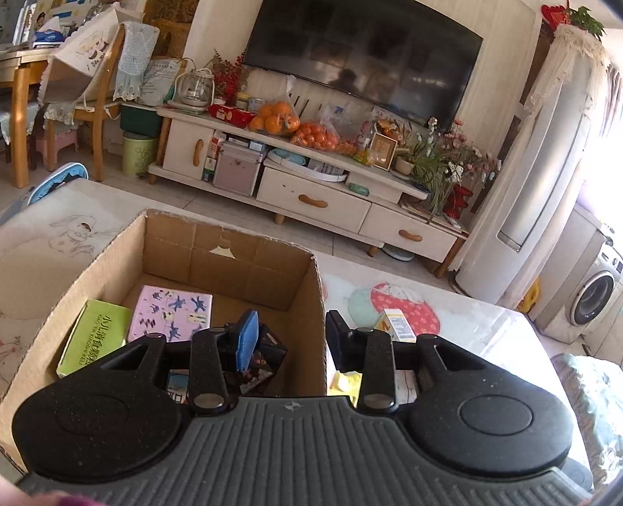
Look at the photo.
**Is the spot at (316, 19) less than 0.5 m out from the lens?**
Nope.

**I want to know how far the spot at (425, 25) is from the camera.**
Roughly 1.07 m.

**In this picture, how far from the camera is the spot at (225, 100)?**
Roughly 1.30 m.

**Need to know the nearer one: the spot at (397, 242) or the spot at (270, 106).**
The spot at (270, 106).

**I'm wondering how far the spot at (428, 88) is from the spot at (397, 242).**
Roughly 0.85 m.

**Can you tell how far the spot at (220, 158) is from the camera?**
Roughly 1.27 m.

